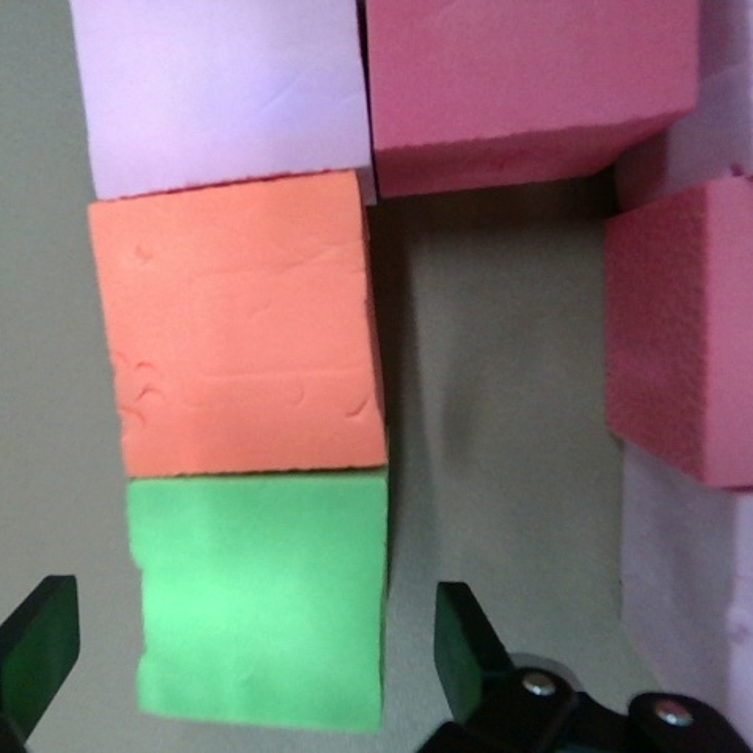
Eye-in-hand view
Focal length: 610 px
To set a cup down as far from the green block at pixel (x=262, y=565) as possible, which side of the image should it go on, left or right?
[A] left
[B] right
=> B
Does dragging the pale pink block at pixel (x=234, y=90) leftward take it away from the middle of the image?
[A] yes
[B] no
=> A
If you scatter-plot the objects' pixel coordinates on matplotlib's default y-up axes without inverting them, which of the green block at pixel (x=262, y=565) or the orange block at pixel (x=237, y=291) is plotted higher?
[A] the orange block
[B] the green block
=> B
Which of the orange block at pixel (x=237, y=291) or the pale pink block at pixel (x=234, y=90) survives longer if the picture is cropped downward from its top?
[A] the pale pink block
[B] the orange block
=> B
